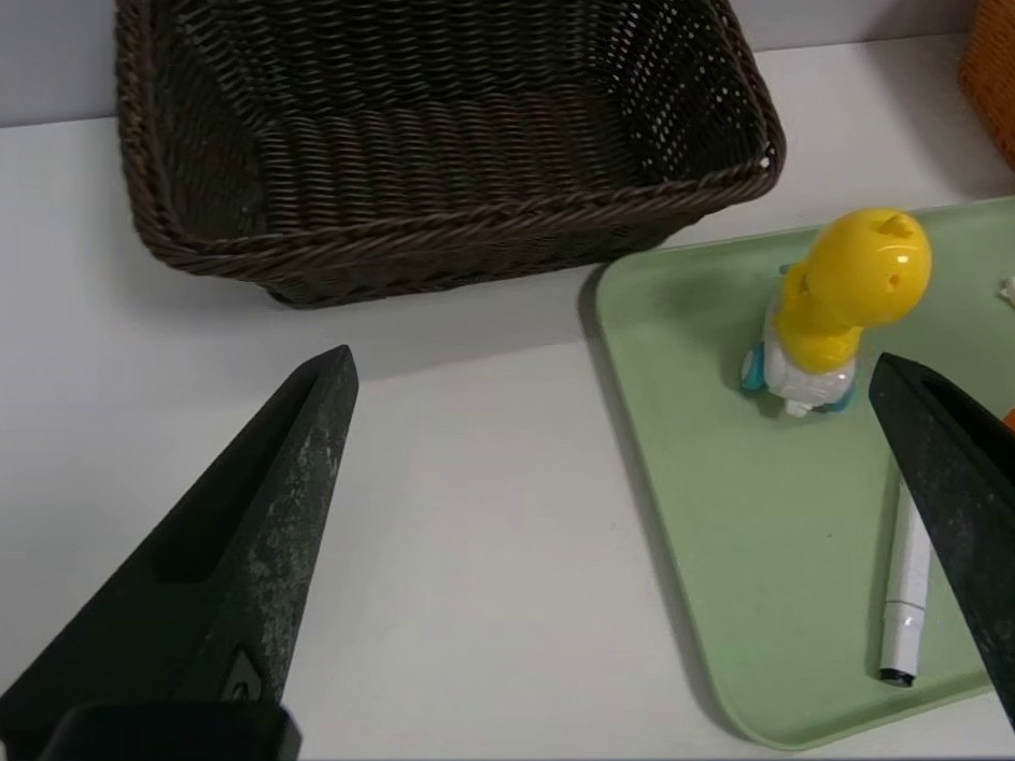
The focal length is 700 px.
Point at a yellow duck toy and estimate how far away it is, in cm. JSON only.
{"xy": [857, 286], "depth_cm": 30.4}
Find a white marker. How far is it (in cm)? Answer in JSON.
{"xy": [910, 566], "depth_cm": 34.1}
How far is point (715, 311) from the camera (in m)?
0.412
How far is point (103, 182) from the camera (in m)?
0.414
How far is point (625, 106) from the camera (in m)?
0.449
